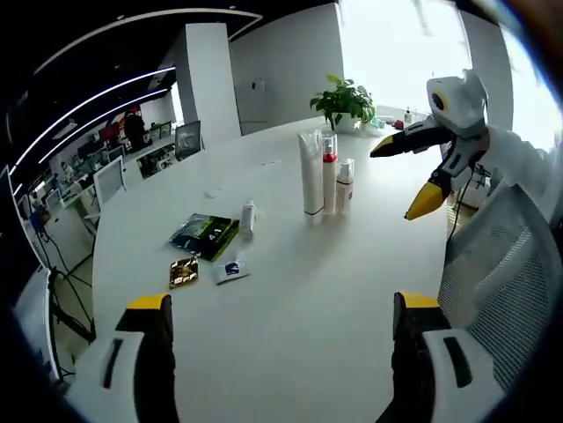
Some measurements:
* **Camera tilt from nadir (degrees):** 54
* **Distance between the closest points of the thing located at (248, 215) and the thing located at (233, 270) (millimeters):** 51
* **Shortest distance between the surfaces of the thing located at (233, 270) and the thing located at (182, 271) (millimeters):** 30
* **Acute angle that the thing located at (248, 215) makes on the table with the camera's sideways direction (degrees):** 89
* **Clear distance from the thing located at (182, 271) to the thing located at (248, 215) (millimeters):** 95
